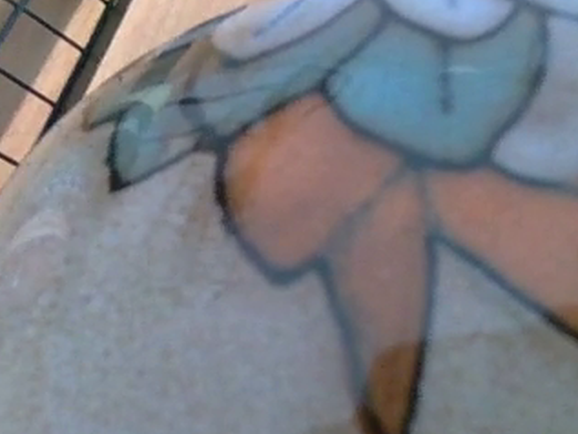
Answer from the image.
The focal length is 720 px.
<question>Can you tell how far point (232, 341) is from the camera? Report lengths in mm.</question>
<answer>~61 millimetres</answer>
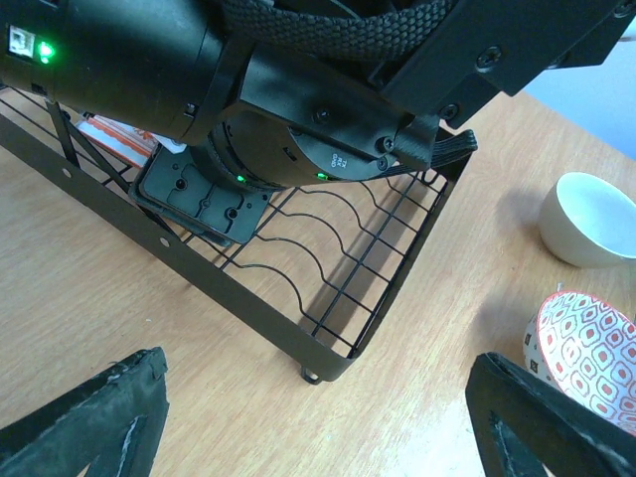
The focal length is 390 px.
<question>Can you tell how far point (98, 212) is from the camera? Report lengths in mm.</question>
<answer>~302 millimetres</answer>
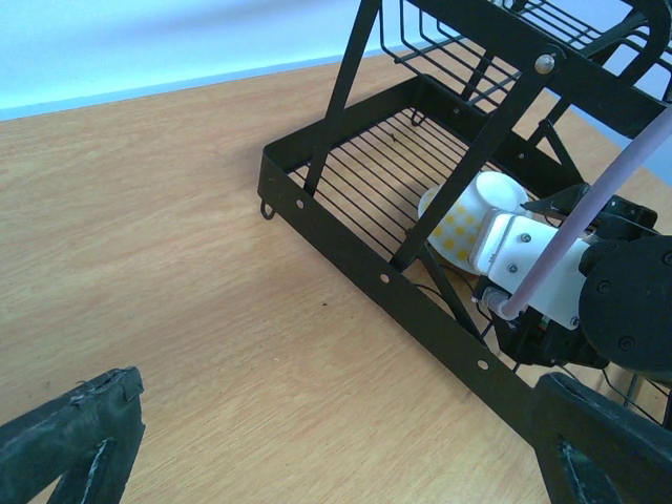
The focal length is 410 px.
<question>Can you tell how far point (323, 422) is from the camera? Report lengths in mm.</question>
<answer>~304 millimetres</answer>
